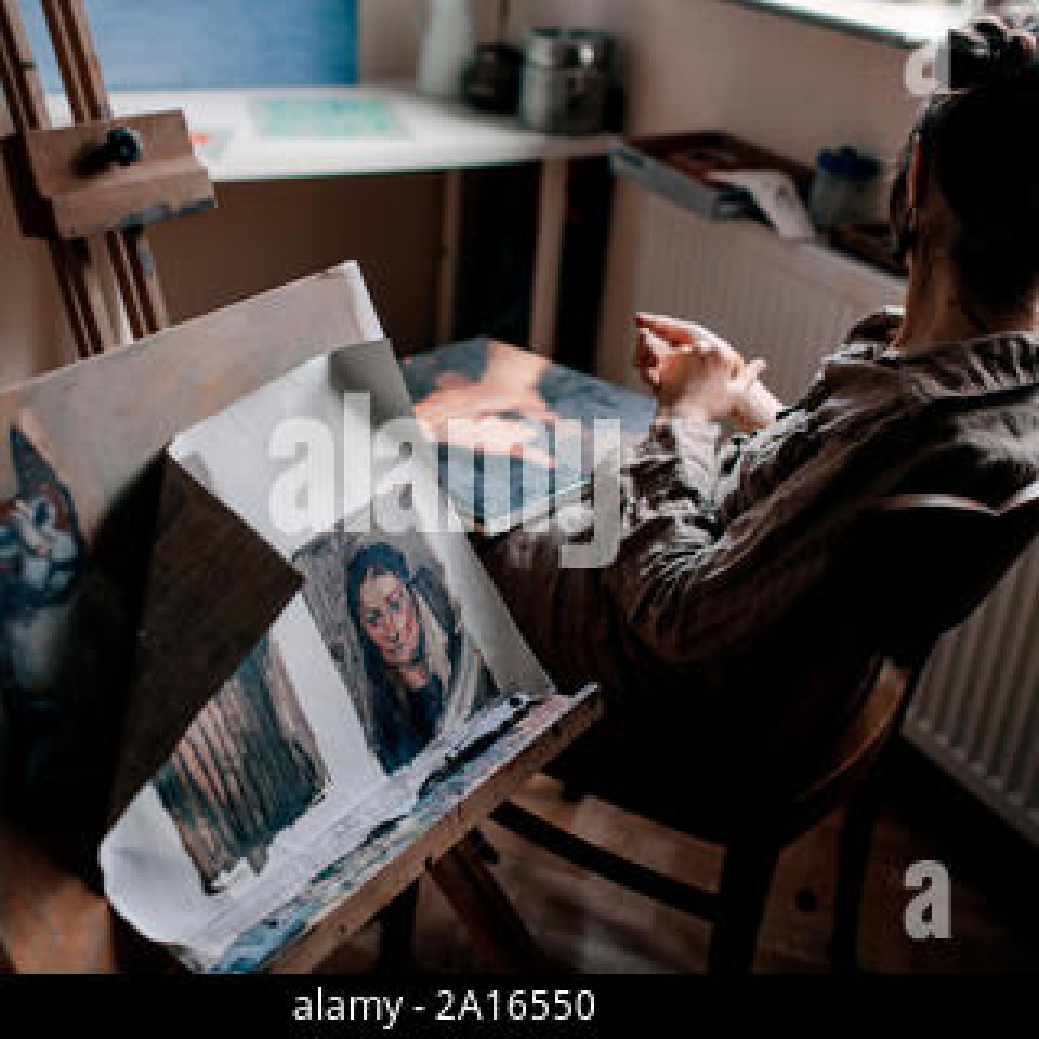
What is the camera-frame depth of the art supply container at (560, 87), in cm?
231.6
